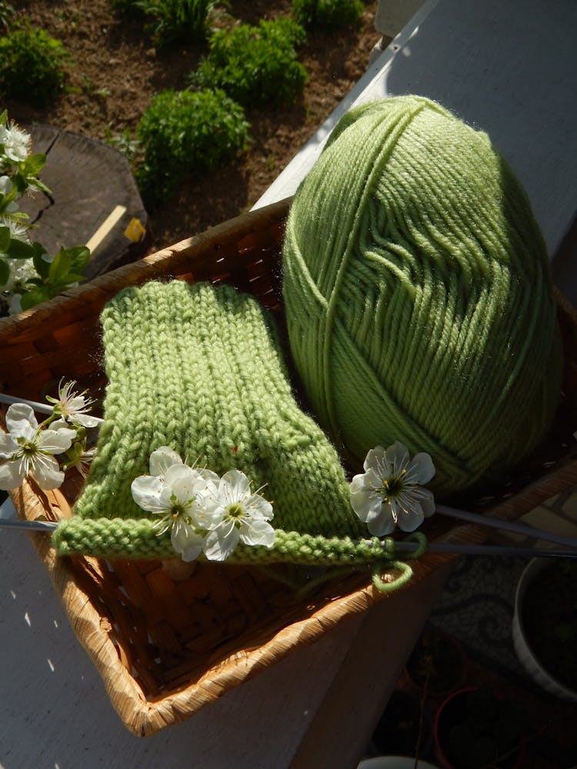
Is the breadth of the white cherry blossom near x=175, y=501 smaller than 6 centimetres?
Yes
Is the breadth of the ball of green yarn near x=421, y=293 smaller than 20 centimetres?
Yes
